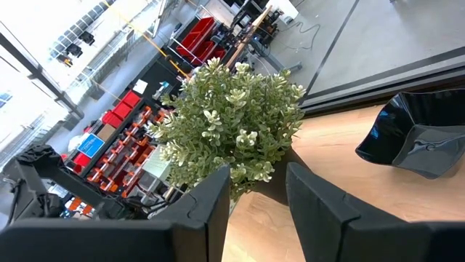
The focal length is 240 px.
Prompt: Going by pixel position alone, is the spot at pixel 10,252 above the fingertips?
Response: No.

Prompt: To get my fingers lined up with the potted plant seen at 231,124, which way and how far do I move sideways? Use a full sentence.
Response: The arm's lateral step to align the jaws with the potted plant seen at 231,124 is 1.2 centimeters left.

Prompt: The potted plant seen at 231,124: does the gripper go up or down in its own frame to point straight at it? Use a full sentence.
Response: In the gripper's frame, the vertical direction toward the potted plant seen at 231,124 is down.

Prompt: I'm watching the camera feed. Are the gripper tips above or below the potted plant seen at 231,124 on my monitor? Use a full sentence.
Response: In the picture, the gripper tips are below the potted plant seen at 231,124.

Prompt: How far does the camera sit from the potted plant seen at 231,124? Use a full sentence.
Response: The distance from the camera to the potted plant seen at 231,124 comes out to 24.8 centimeters.

